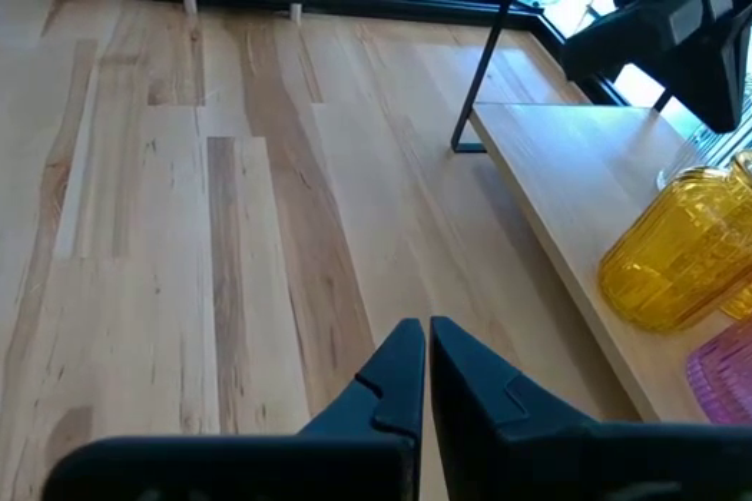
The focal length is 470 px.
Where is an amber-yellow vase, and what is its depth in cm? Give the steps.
Pixel: (711, 235)
Edge pixels: (668, 186), (742, 288)
Span in pixels = √((742 − 668)² + (288 − 186)²) = 126 px
Real span ≈ 6.1 cm
Distance from the camera = focal length × real span / span in pixels = 470 × 6.1 / 126 = 22.8 cm
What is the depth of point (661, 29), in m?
0.200
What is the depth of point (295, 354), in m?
0.261
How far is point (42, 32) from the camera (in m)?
0.401
